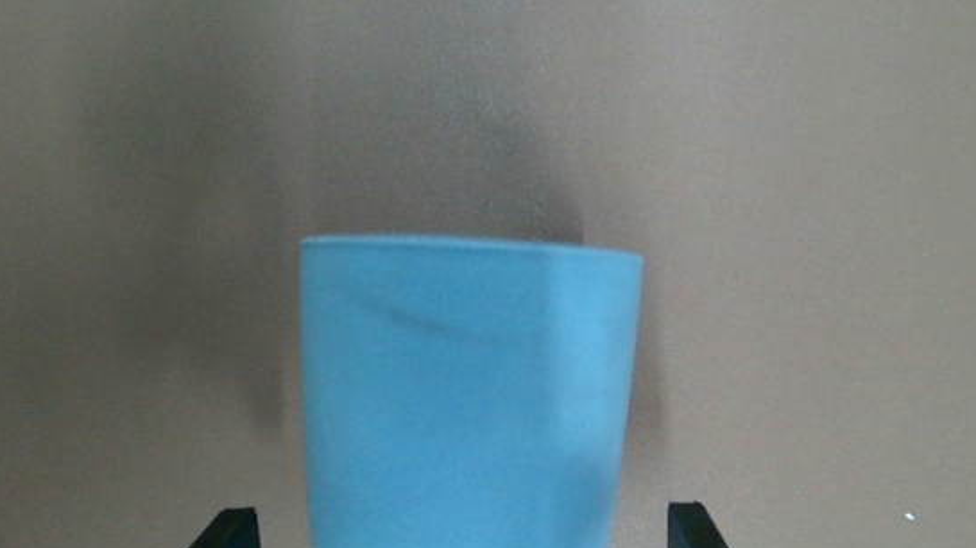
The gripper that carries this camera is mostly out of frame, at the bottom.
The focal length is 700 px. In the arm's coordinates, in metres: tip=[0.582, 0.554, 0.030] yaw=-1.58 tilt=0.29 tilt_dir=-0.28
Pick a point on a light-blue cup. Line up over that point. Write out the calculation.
Light-blue cup: at (468, 364)
Where the gripper would land: (465, 525)
Offset right in the image ≈ 0.000 m
Offset up in the image ≈ 0.037 m
Image right, in the arm's axes = (cos(yaw), sin(yaw)) = (cos(-1.58), sin(-1.58)) = (-0.009, -1.000)
Image up, in the arm's axes = (-sin(yaw), cos(yaw)) = (1.000, -0.009)
Move = offset right · image right + offset up · image up = 0.000 · (-0.009, -1.000) + 0.037 · (1.000, -0.009) = (0.037, 0.000) m
Target = tip + move = (0.582, 0.554) + (0.037, 0.000) = (0.619, 0.554) m
Distance to move = √(0.037² + 0.000²) = 0.037 m
Lined up to begin with (within 0.02 m)? 0.037 ≥ 0.02, so no
